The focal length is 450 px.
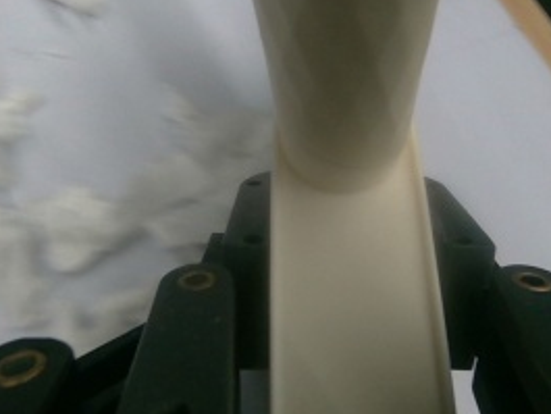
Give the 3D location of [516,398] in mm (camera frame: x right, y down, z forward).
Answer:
(33, 26, 60)

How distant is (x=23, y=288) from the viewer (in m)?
0.111

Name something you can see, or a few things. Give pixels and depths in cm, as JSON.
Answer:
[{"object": "cream brush handle", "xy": [350, 261], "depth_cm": 7.9}]

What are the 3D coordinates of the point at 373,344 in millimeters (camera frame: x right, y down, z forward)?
(15, 21, 70)

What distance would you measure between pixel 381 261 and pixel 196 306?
0.106ft

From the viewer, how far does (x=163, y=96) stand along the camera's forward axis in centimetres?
14.9

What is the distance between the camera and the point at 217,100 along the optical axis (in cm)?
15.7

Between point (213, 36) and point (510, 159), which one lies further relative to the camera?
point (510, 159)

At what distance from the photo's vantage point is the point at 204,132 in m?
0.150

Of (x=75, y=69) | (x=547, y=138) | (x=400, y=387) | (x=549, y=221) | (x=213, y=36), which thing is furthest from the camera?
(x=547, y=138)

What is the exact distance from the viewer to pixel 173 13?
0.165m

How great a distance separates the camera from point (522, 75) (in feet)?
0.821

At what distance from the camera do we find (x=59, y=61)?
13.9 cm

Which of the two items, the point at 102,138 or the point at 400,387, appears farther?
the point at 102,138

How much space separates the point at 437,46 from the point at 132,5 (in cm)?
15.0

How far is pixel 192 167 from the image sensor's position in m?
0.143

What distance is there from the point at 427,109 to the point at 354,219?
0.139m
